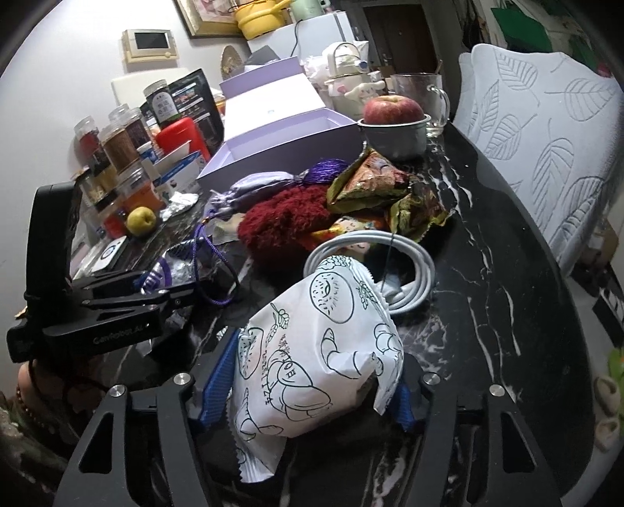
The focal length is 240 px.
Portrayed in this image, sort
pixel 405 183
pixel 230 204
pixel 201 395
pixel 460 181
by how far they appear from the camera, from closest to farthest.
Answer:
pixel 201 395 → pixel 405 183 → pixel 230 204 → pixel 460 181

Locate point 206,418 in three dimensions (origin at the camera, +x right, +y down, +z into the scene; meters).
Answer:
(-0.033, 0.050, 0.062)

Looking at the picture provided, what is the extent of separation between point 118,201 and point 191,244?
1.194 feet

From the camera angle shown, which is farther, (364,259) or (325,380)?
(364,259)

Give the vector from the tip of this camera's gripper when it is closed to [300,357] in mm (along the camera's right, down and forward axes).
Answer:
(-3, -5, -50)

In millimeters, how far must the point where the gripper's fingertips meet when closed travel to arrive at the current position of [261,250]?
66

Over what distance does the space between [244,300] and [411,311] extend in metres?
0.122

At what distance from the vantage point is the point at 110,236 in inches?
14.89

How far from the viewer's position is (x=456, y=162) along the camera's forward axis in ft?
0.799

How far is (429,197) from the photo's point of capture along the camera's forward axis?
0.147 meters

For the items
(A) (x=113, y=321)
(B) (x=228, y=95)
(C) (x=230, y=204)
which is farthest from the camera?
(B) (x=228, y=95)

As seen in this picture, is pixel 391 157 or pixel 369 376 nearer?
pixel 369 376

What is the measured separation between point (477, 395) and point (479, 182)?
9.22 inches

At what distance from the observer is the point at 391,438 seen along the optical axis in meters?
0.088

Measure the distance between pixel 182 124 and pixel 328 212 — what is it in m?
0.462

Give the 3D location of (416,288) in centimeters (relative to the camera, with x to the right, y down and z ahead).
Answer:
(6.3, 1.3, 12.9)

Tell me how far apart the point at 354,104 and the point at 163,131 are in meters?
0.407

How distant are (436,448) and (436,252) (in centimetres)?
14.4

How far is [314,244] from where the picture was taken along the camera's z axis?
161 millimetres

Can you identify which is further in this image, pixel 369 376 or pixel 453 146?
pixel 453 146

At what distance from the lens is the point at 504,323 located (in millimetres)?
105

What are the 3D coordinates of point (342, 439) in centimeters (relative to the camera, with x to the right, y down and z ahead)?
(1.7, 8.5, 9.5)

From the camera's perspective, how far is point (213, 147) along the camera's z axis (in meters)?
0.540

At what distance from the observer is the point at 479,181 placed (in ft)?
0.668

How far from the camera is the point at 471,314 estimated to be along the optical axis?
0.118m

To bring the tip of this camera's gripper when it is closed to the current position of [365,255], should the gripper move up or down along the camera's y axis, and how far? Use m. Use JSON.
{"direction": "up", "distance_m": 0.043}

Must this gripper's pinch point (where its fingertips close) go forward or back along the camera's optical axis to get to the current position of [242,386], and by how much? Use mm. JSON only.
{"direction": "back", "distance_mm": 43}
